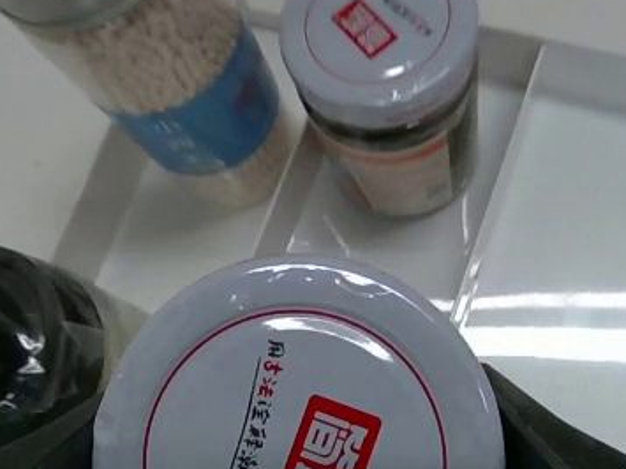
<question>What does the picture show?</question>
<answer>A close view from above of several lidded containers on a white divided surface, with a large pale lid with red and black print in front.</answer>
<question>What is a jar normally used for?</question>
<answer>A jar is normally used for storing food or other small goods.</answer>
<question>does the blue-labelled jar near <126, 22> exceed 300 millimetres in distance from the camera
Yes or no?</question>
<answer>No</answer>
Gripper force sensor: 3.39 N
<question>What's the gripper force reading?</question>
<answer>The gripper force reading is 3.39 N.</answer>
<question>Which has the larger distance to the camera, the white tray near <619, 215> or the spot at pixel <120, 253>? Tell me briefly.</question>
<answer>The spot at pixel <120, 253> sits farther back.</answer>
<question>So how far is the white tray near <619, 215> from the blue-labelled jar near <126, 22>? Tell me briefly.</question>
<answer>It's about 197 millimetres.</answer>
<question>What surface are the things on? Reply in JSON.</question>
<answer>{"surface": "white, glossy, with raised dividers"}</answer>
